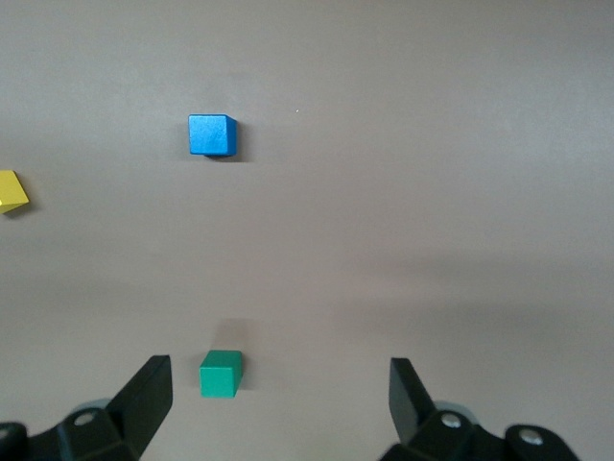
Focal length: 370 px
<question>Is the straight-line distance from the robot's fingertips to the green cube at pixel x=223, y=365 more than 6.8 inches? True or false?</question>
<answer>True</answer>
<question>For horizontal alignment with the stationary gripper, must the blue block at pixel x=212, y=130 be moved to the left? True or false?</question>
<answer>False</answer>
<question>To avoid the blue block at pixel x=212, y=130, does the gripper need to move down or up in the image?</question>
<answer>Down</answer>
